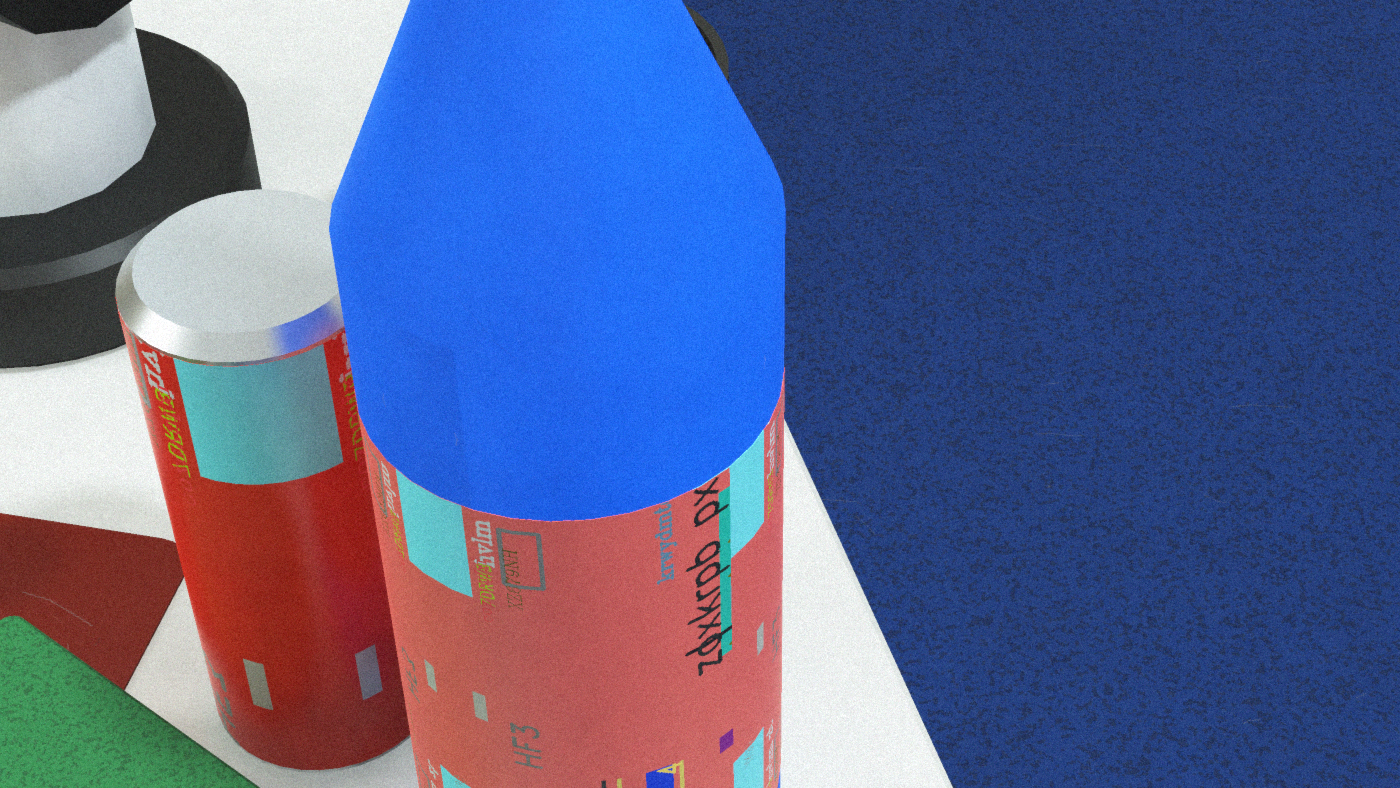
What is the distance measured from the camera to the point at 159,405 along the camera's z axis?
459 mm

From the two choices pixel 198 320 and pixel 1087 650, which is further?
pixel 1087 650

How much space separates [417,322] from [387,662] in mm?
170

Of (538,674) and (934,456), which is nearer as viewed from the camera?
(538,674)

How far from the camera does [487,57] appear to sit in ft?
1.124

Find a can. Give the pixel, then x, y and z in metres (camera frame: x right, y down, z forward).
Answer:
[266, 475], at (-0.087, 0.016, 0.463)

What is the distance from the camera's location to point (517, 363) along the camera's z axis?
358 mm

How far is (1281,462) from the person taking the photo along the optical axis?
185.3cm

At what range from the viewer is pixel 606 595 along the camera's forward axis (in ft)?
1.294

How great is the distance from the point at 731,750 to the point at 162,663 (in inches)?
7.06

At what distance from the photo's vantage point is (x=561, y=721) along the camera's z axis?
1.367ft

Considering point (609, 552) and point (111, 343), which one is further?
point (111, 343)

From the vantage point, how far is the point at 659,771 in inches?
16.96

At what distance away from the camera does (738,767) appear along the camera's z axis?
1.467 feet

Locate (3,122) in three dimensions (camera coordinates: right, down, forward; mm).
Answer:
(-184, -72, 611)

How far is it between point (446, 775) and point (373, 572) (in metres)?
0.063

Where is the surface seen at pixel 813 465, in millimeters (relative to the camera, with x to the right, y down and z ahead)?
(92, 58, 1861)

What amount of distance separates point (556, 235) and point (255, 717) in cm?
20.9
